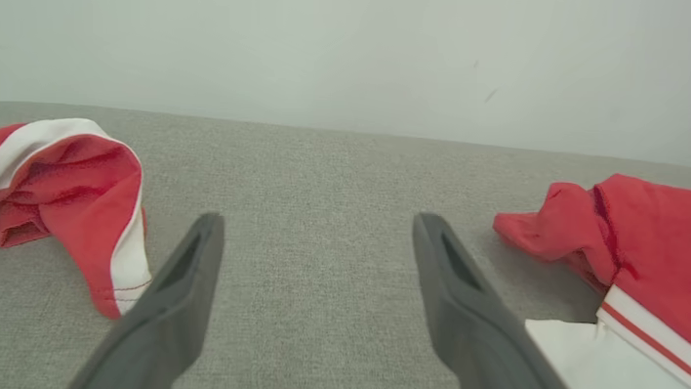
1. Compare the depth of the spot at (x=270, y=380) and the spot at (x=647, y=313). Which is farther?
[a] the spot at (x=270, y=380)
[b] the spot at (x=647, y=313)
b
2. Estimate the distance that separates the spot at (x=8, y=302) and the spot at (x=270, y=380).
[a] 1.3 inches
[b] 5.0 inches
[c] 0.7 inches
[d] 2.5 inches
b
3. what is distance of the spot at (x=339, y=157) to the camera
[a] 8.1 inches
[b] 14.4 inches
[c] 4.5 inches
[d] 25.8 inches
b
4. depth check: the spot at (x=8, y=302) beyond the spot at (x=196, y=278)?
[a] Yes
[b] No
a
